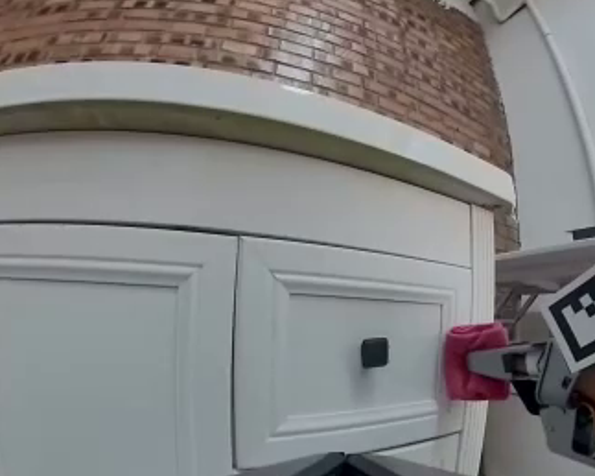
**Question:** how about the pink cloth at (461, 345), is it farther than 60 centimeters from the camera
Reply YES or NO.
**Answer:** NO

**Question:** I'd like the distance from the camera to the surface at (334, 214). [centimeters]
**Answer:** 29.5 centimeters

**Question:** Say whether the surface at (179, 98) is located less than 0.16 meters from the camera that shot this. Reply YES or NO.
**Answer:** NO

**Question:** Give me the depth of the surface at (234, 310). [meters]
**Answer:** 0.246 meters

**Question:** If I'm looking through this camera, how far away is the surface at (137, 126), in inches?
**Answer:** 10.3 inches

